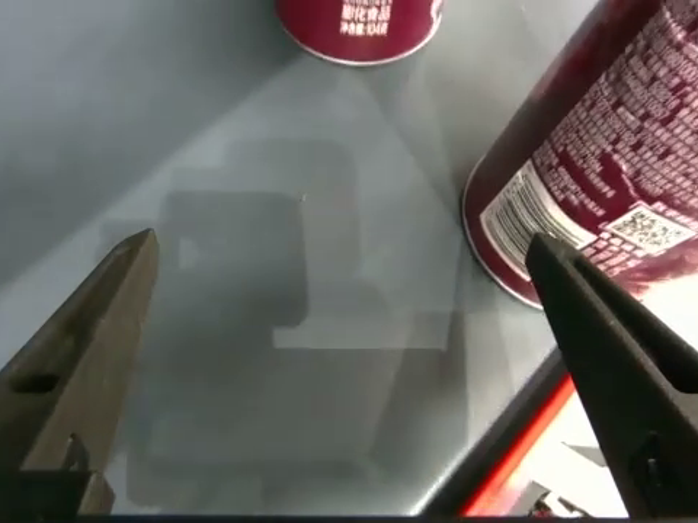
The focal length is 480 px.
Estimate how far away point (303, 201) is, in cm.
16.5
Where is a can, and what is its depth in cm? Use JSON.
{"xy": [351, 31], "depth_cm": 17.1}
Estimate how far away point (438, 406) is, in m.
0.140
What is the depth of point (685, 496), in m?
0.074
